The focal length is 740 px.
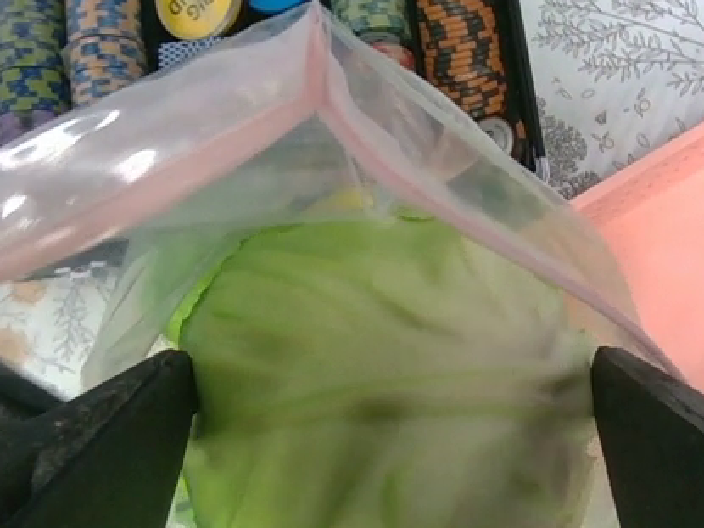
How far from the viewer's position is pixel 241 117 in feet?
0.31

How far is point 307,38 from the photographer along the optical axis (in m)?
0.10

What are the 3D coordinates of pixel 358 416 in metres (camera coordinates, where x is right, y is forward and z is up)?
(0.001, 0.140, -0.029)

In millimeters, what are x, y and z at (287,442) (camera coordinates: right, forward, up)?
(-12, 140, -34)

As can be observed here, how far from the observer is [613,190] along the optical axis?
0.987 ft

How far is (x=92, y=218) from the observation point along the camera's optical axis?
9.5 cm

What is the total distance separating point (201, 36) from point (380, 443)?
324 millimetres

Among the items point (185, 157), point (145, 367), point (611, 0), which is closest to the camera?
point (185, 157)

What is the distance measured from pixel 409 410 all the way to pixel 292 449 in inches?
0.92

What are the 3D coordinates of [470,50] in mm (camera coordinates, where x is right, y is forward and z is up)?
(59, 360, 105)

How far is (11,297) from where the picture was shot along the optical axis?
426 mm

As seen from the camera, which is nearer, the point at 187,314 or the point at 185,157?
the point at 185,157

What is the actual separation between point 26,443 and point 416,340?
0.07 metres

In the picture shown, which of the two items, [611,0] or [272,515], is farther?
[611,0]

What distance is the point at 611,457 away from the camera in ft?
0.44

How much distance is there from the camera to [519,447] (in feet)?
0.46

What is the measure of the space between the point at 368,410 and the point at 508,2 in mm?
291

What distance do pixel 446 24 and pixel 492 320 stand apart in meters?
0.26

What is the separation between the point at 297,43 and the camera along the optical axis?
96mm

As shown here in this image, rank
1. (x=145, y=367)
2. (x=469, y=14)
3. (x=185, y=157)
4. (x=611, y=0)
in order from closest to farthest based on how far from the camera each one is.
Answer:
(x=185, y=157) < (x=145, y=367) < (x=469, y=14) < (x=611, y=0)

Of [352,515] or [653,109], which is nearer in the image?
[352,515]

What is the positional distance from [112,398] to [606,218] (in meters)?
0.32

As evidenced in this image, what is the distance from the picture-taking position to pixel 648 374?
0.12 meters
